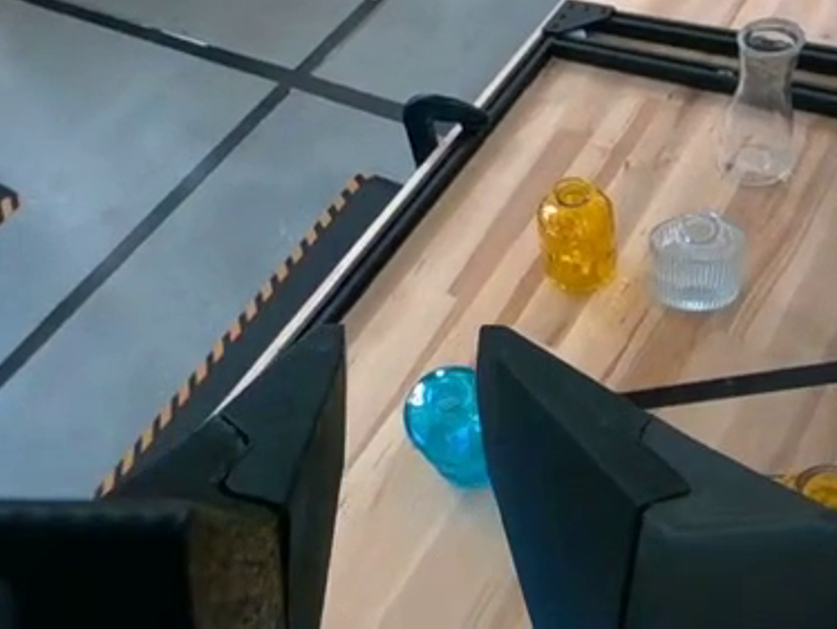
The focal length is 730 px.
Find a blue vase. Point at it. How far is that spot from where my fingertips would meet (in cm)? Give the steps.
Where the fingertips would meet: at (421, 359), depth ≈ 11.0 cm
Blue vase: at (441, 406), depth ≈ 49.3 cm
Forward = object depth - fingertip depth = 49.3 - 11.0 = 38.3 cm
Right of the fingertips ≈ 5.0 cm
Down from the fingertips ≈ 9.9 cm
Straight-line distance = √(forward² + right² + down²) = √(38.3² + 5.0² + 9.9²) = 39.9 cm
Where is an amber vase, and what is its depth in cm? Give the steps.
Pixel: (576, 227)
Edges: (540, 235), (614, 235)
Size in pixels = 614 - 540 = 74 px
True size ≈ 5.8 cm
Distance from the camera = focal length · true size / size in pixels = 730 · 5.8 / 74 = 57.2 cm
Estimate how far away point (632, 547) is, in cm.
6.0
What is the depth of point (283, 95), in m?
2.427
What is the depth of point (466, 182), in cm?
74.1
